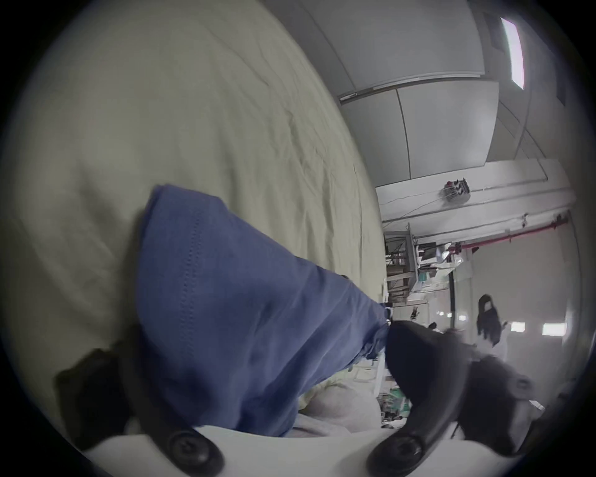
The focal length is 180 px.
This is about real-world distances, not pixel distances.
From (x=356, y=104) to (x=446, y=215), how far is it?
2.022 metres

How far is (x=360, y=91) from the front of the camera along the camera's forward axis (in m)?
0.953

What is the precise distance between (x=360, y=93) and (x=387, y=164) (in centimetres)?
87.1

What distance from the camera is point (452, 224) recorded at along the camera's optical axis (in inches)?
76.78

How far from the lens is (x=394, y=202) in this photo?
2369 mm

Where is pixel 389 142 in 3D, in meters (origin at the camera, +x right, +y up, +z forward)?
(0.845, 0.904, 1.344)

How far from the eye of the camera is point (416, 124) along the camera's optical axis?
3.575 feet

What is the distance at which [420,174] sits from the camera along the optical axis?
1648 millimetres

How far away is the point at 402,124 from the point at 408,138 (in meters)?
0.190

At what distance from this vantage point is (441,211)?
2003 millimetres

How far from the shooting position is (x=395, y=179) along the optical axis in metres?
1.820

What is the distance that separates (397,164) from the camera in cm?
159.6

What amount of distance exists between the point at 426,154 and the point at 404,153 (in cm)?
26.7

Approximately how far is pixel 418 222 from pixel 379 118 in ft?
5.669

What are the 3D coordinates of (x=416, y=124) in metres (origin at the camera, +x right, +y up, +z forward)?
(1.023, 0.992, 1.090)

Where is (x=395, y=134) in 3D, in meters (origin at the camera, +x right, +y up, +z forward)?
(0.873, 0.941, 1.241)

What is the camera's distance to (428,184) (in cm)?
207.1
